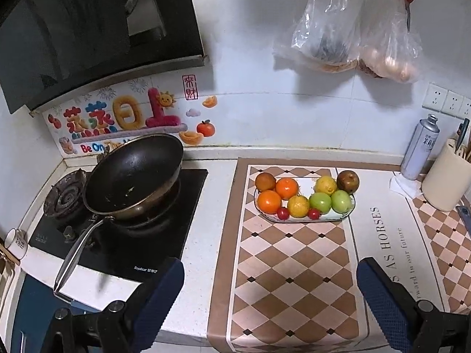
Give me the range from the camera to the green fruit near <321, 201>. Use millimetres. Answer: 541 millimetres.
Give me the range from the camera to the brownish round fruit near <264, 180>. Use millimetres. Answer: 569 millimetres.
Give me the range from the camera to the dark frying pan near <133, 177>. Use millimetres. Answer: 579 millimetres.
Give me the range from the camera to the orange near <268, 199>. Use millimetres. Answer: 539 millimetres.
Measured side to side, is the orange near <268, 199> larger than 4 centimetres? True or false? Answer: True.
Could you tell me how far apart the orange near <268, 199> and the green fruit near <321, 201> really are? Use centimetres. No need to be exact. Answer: 13 centimetres.
